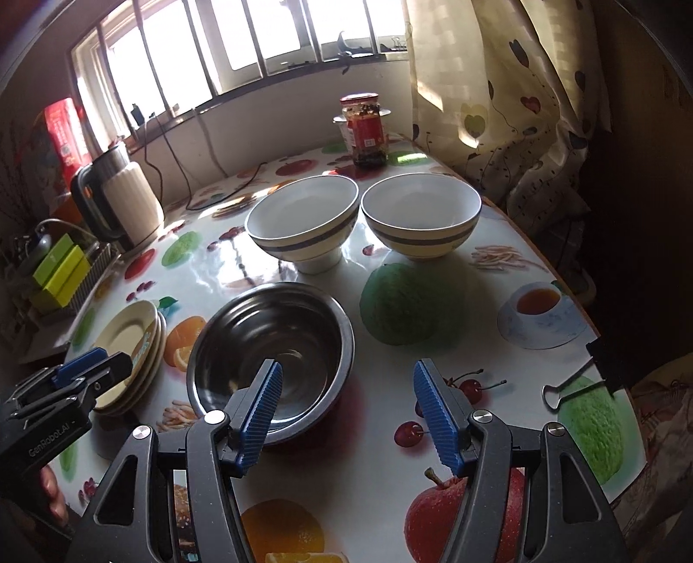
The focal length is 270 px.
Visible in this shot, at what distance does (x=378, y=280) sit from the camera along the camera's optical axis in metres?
0.247

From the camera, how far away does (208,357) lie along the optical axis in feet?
0.619

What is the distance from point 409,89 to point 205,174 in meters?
0.588

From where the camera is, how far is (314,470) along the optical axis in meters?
0.145

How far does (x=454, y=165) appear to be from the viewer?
19.90 inches

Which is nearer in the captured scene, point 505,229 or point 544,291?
point 544,291

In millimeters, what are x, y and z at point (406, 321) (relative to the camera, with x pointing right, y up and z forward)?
(48, -22, 210)

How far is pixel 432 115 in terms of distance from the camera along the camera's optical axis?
0.463 meters

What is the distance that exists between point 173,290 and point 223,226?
0.468ft

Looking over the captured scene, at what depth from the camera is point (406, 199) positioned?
10.00 inches

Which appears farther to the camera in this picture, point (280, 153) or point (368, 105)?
point (280, 153)

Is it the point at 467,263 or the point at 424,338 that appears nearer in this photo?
the point at 424,338

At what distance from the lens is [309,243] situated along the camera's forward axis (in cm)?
20.7

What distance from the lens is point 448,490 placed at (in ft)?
0.391

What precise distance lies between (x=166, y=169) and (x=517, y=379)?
0.858 meters

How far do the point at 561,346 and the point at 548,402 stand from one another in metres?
0.050

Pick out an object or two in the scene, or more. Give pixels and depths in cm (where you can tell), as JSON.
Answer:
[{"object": "dark band", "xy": [312, 242]}, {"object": "binder clip", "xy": [604, 367]}, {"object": "steel bowl", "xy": [269, 346], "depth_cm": 21.2}]

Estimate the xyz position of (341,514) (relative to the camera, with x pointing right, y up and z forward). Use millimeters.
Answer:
(-3, -135, 122)
